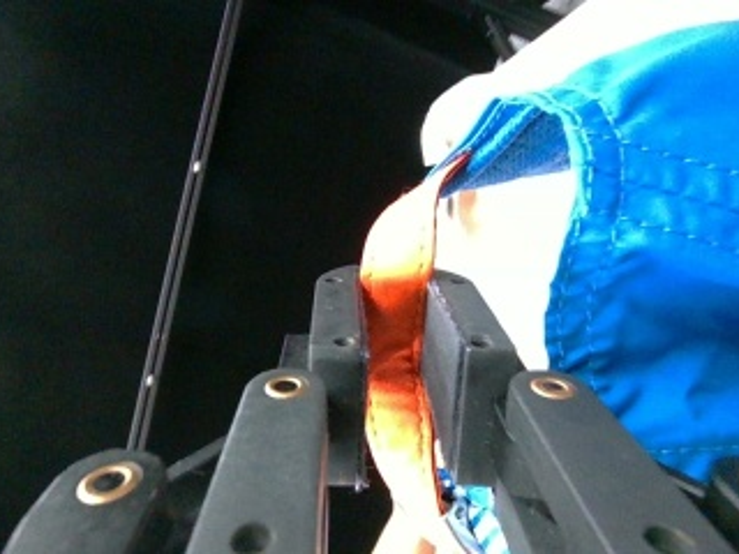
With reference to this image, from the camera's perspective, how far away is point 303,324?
1.333m

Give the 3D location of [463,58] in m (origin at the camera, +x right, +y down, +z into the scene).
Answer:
(0.270, -0.633, 1.465)

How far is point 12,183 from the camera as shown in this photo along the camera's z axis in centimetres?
109.3

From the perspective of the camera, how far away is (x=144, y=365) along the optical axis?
3.923 ft

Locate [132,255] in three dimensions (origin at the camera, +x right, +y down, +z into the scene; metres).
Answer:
(-0.571, -0.053, 1.184)

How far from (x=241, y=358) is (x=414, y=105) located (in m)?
0.843

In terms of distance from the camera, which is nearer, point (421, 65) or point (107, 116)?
point (107, 116)

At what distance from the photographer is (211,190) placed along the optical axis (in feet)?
4.087

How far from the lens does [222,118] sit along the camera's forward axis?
1251mm

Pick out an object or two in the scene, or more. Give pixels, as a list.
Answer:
- blue cap [691, 231]

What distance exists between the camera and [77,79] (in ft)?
3.718

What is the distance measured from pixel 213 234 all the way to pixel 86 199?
0.300 m

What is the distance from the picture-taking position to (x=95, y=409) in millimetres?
1160

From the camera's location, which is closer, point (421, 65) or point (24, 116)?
point (24, 116)

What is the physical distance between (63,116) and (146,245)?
0.348 meters

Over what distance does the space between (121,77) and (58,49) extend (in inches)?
5.57

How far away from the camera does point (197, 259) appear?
1236 mm

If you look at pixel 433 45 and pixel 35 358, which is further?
pixel 433 45
